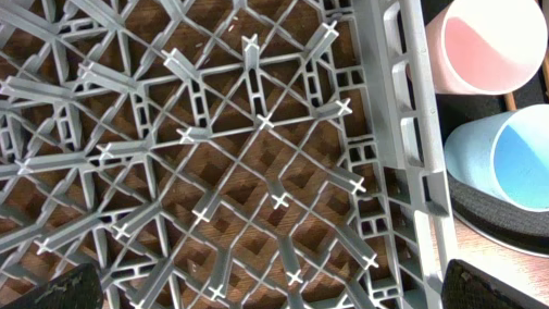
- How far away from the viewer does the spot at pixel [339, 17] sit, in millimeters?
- approx. 310 mm
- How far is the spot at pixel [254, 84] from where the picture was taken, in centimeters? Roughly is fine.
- approx. 31 cm
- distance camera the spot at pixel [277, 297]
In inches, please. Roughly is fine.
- approx. 13 in
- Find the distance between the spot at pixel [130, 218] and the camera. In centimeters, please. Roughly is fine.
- approx. 29 cm
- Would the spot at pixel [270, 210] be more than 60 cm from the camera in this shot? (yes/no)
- no
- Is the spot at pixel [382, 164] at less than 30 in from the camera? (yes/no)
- yes
